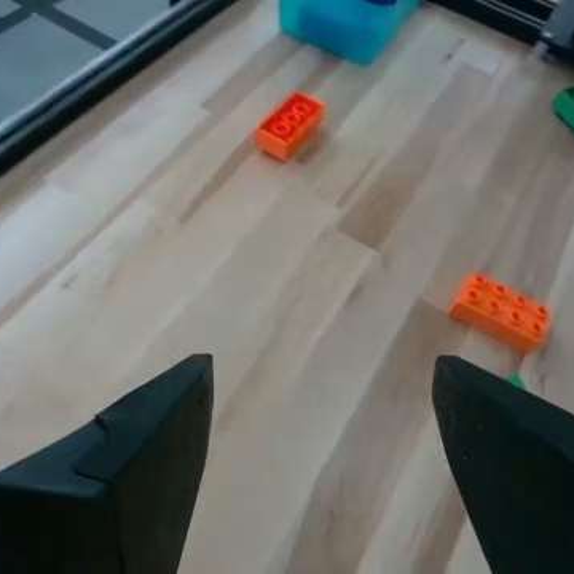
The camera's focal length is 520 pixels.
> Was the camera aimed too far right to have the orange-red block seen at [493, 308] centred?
no
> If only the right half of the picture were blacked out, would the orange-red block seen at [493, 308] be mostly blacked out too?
yes
